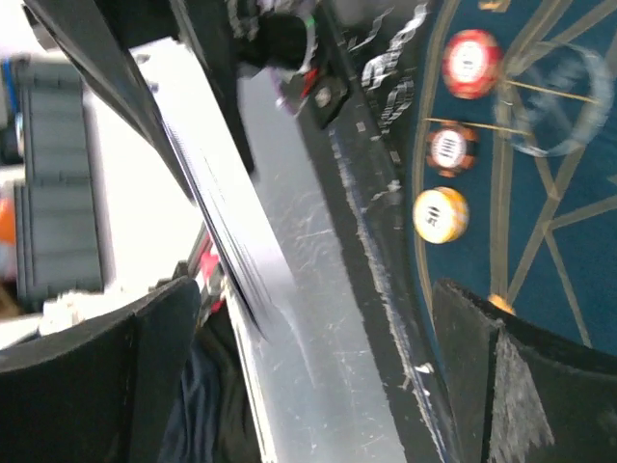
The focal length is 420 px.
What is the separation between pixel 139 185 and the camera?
204.0 cm

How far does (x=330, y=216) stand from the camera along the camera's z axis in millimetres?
483

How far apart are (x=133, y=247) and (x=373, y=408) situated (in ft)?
5.738

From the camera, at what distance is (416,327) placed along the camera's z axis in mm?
367

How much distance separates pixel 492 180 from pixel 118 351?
0.844ft

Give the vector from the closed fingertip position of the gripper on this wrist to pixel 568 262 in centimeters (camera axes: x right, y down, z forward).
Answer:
(15.2, -0.1, 8.7)

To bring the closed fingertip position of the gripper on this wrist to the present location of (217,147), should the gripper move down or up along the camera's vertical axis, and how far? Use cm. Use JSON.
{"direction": "up", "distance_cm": 4.7}

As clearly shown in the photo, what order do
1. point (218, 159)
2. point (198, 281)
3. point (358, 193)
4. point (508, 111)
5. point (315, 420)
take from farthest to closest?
point (198, 281) > point (315, 420) > point (358, 193) > point (508, 111) > point (218, 159)

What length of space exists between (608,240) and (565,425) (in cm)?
19.8

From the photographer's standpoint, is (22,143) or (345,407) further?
(22,143)

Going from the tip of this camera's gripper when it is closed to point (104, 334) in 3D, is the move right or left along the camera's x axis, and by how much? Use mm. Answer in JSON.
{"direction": "left", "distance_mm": 46}

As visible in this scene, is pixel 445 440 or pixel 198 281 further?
pixel 198 281

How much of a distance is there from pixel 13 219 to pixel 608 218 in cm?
242.4

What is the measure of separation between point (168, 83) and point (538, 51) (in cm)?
21.8

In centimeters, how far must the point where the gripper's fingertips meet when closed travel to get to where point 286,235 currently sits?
44.8

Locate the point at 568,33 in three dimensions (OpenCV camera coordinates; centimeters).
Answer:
(14.7, -11.2, 22.6)

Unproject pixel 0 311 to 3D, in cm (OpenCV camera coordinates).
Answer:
(-137.8, 35.7, 194.4)

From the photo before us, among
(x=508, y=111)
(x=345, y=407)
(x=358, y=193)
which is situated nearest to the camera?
(x=508, y=111)

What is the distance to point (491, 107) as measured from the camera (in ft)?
0.900

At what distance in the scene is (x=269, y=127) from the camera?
620mm

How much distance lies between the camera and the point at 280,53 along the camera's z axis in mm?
458

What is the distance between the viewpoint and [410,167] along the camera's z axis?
0.353 metres

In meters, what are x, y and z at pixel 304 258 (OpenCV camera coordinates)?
(-0.005, 0.035, 0.551)

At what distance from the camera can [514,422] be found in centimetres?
8.0

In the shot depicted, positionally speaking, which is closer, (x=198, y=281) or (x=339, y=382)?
(x=339, y=382)

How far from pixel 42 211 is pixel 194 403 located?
5.088 ft

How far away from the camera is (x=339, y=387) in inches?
19.44
